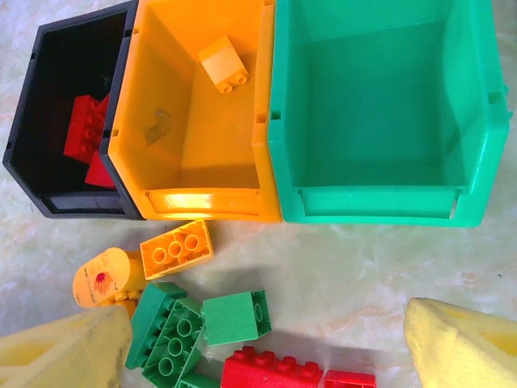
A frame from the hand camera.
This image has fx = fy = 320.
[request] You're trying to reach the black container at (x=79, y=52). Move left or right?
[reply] left
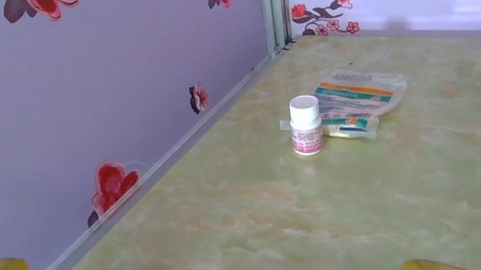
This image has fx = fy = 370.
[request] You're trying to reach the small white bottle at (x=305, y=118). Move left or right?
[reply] right
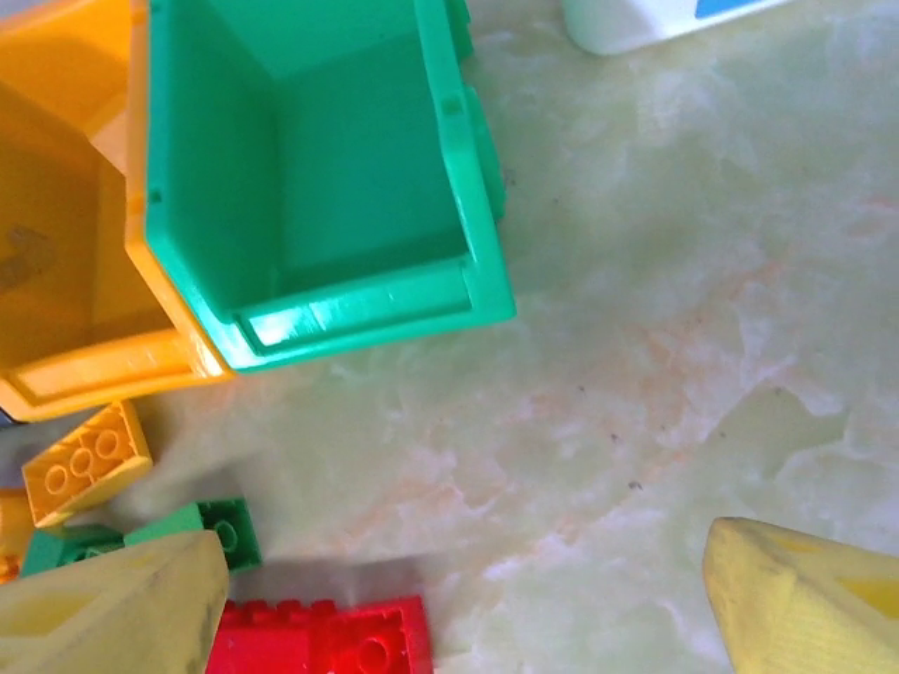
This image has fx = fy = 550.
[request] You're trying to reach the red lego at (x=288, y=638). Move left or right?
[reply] left
